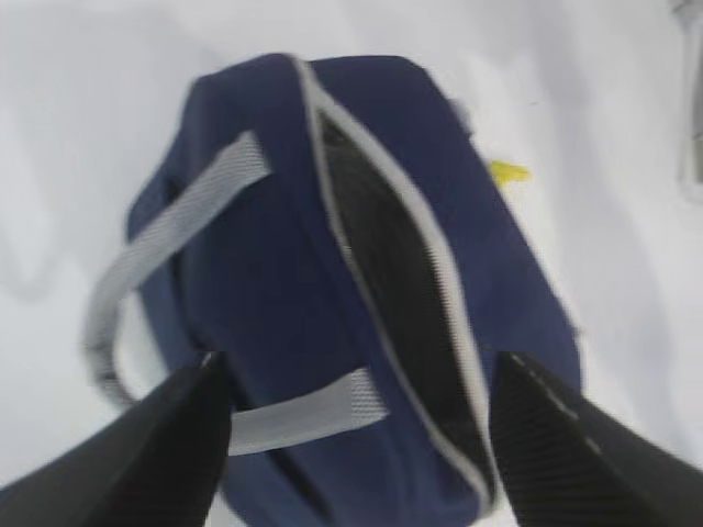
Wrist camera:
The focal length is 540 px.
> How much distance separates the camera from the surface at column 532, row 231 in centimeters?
53.5 centimeters
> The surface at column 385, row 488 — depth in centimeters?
21.3 centimeters
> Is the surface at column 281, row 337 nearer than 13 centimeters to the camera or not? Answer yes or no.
no
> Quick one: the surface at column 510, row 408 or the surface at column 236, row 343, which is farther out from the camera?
the surface at column 236, row 343
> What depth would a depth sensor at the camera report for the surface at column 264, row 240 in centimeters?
21.2 centimeters
